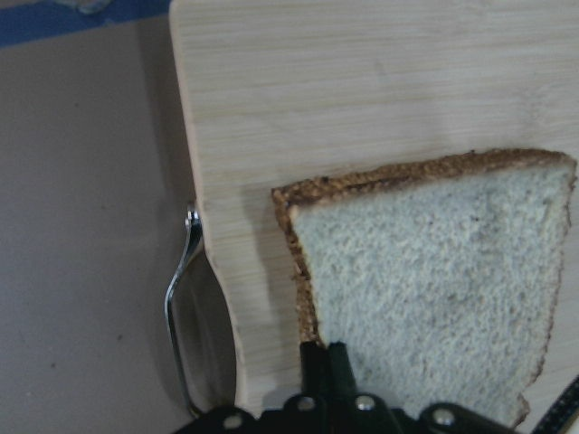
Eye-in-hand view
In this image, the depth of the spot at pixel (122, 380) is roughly 167 millimeters.
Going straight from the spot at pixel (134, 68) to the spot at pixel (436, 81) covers 99 millimeters.
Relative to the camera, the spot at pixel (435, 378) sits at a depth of 163 millimeters.
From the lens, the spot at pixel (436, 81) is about 141 millimeters away.
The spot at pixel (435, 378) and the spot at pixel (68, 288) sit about 141 millimeters from each other.
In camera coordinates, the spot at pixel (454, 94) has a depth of 144 millimeters.
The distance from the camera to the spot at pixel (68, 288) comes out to 151 millimeters.
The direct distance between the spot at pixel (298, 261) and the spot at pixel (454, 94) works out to 78 millimeters.
